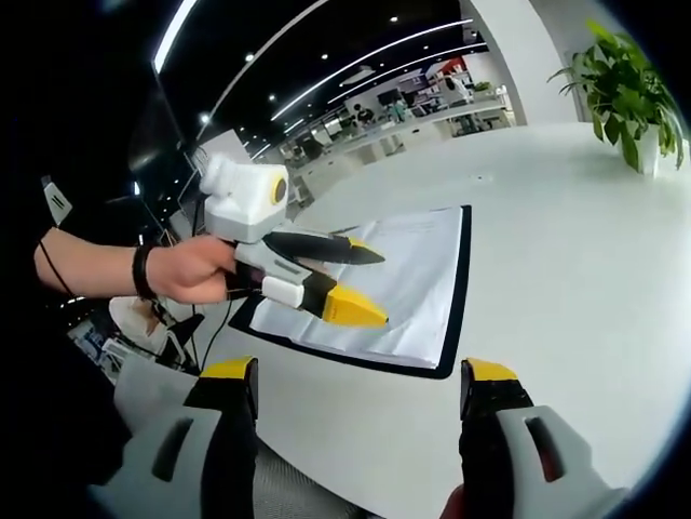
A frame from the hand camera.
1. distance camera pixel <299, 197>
About 129.0 inches.
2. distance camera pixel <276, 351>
About 12.3 inches.
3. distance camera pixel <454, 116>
About 70.5 inches.
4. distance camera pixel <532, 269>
About 8.1 inches.
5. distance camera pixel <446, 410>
About 5.9 inches.
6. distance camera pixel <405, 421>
About 6.3 inches.
